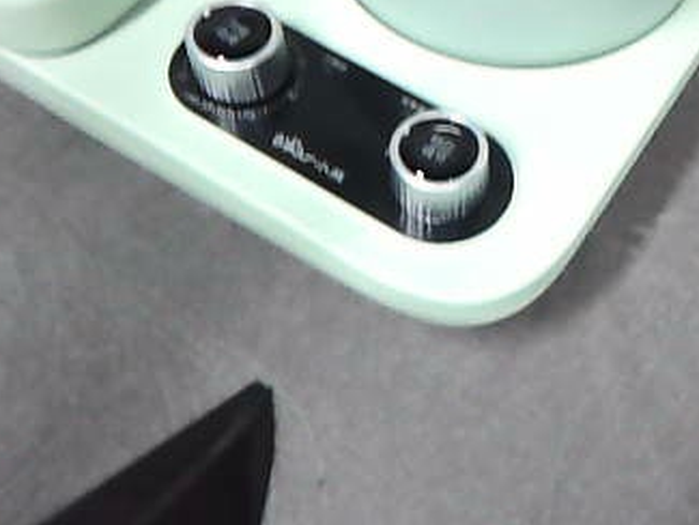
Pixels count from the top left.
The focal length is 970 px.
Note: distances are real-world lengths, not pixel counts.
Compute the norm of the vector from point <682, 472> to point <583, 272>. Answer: about 83 mm
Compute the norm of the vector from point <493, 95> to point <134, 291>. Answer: about 152 mm
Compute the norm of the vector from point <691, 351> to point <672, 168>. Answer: about 82 mm
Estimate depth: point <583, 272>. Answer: about 371 mm
